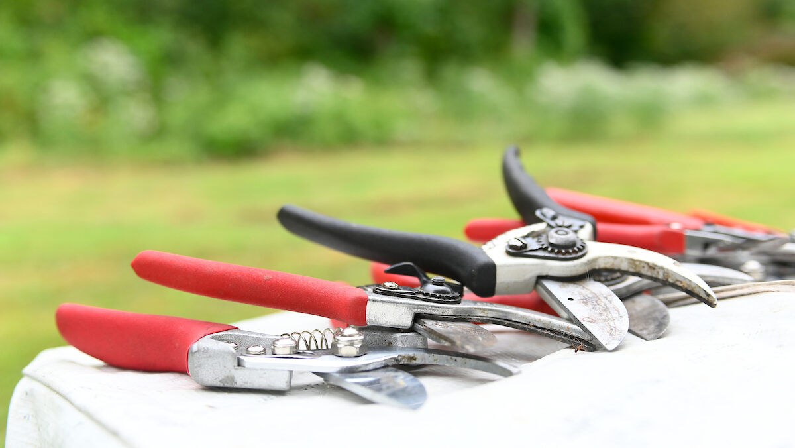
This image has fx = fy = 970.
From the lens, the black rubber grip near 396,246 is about 0.439 meters away.
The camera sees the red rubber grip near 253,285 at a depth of 0.399 meters.
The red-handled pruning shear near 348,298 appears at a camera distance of 0.387 meters.
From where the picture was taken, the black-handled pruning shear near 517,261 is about 0.424 meters away.
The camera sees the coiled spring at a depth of 0.412 meters.
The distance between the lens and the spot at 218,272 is 0.404 meters.
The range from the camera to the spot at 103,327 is 0.422 meters.
